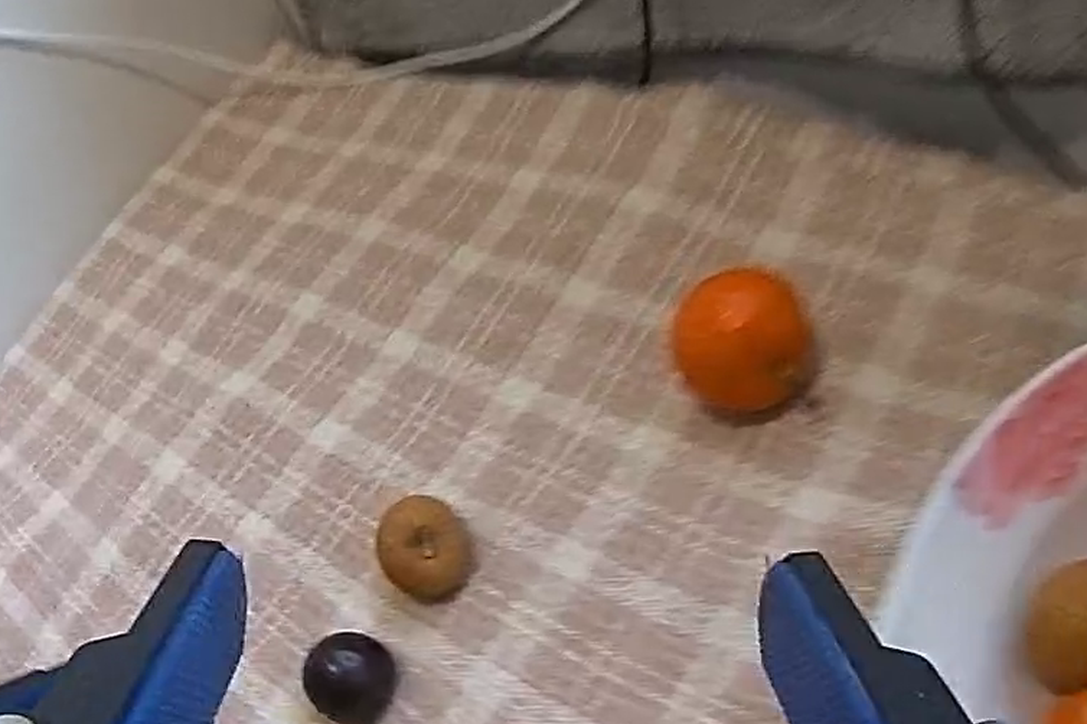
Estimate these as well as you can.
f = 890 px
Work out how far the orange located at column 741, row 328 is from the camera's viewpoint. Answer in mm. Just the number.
212
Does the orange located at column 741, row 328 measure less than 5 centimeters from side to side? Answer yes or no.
yes
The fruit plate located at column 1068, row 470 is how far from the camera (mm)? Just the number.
164
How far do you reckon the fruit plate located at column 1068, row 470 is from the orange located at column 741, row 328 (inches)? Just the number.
3.4
